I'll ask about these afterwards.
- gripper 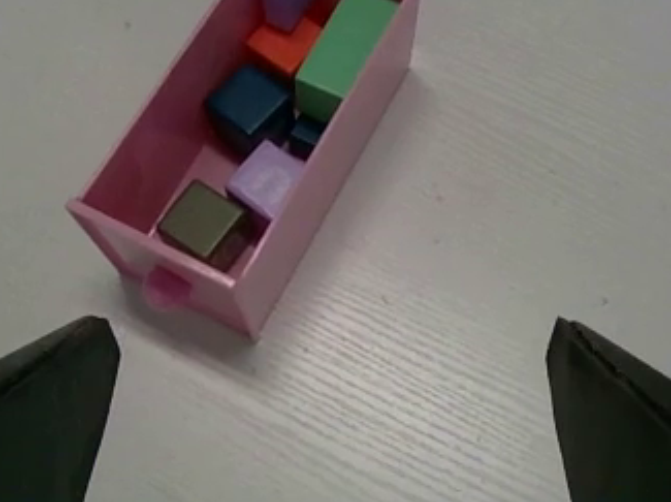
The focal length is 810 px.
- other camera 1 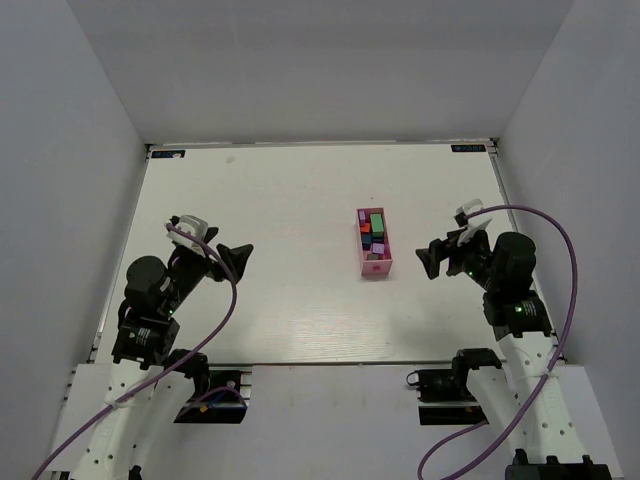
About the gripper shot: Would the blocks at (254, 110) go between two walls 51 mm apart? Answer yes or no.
Yes.

